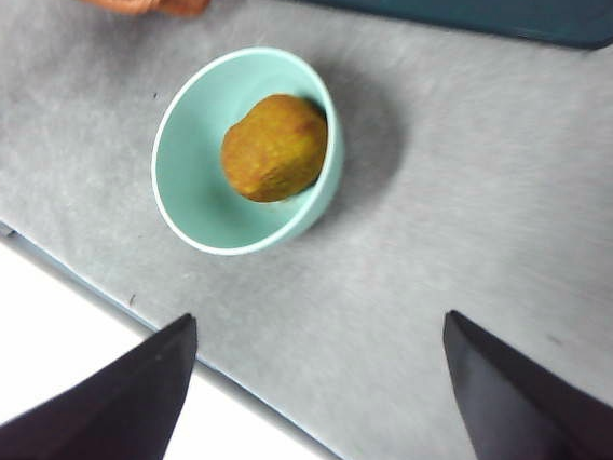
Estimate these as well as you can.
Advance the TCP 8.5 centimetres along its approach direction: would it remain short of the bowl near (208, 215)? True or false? True.
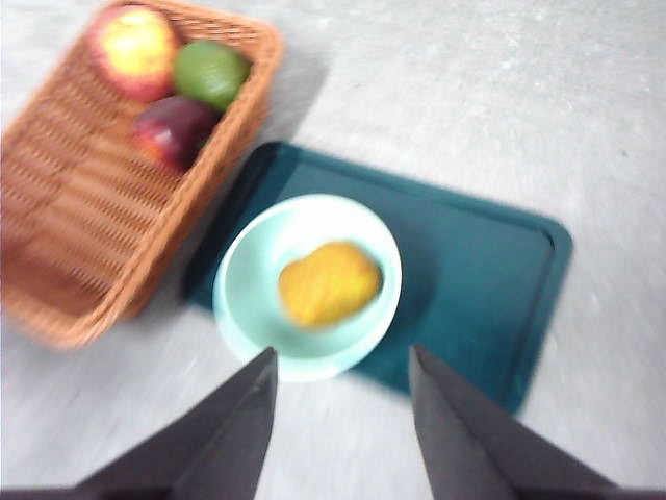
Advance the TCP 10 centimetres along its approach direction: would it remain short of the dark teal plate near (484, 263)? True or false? True.
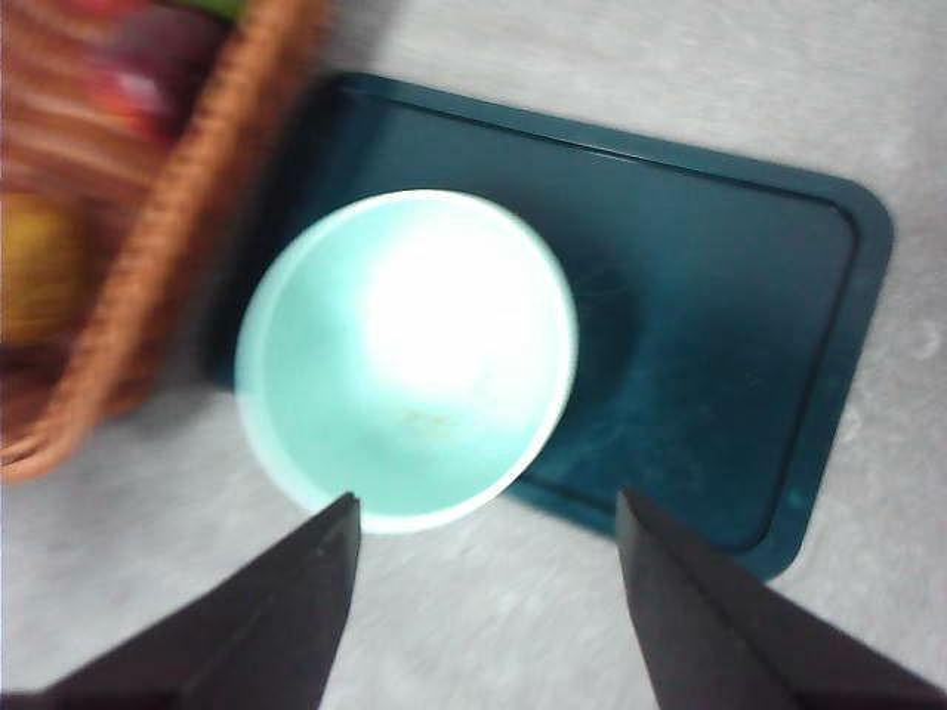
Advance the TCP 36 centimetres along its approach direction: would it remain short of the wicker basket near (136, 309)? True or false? False.
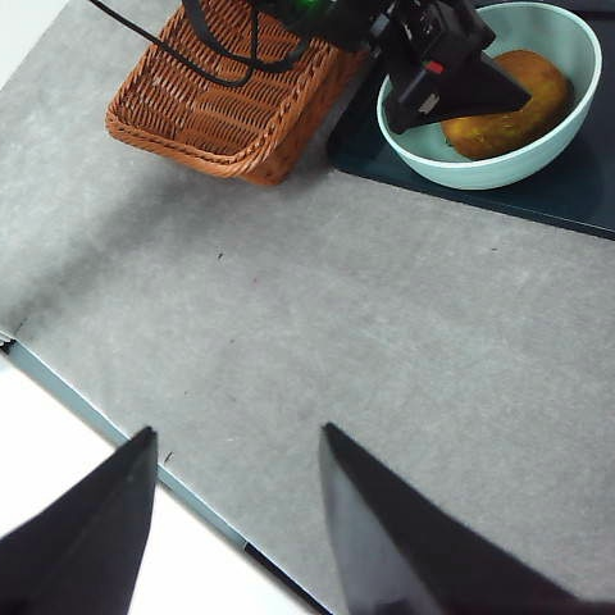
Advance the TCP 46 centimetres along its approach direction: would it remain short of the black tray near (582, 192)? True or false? False.
